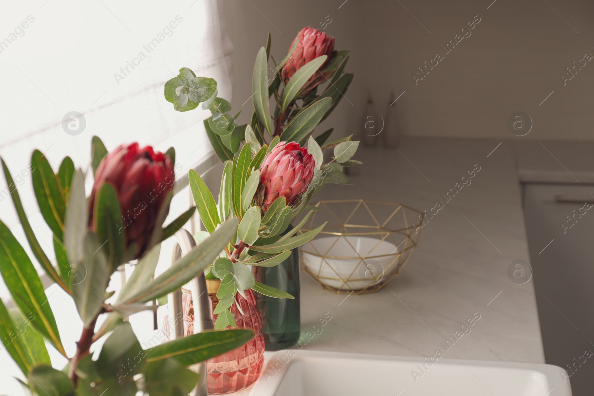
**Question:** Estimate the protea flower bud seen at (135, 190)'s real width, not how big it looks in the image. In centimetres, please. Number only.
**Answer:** 7

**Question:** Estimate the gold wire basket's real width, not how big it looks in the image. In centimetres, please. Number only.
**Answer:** 27

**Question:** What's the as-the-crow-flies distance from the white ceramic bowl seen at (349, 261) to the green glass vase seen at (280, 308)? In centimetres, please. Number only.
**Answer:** 25

